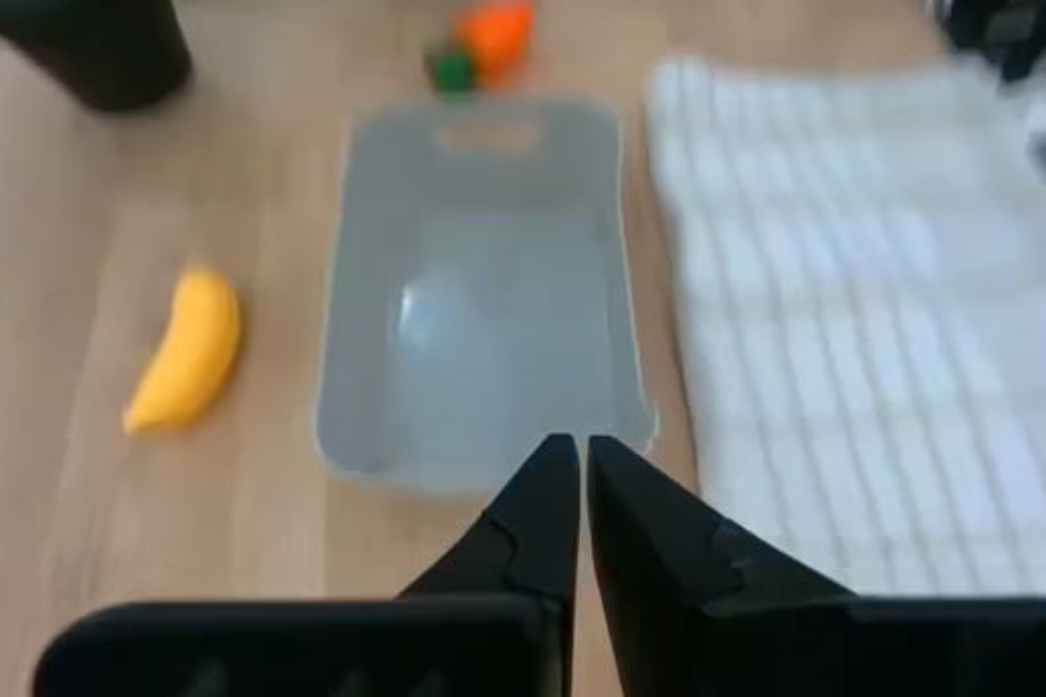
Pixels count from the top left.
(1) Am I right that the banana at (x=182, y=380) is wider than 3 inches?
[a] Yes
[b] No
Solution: b
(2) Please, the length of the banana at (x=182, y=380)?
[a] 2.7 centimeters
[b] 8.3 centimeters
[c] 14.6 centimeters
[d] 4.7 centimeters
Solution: b
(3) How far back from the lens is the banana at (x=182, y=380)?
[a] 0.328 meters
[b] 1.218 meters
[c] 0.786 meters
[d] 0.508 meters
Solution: a
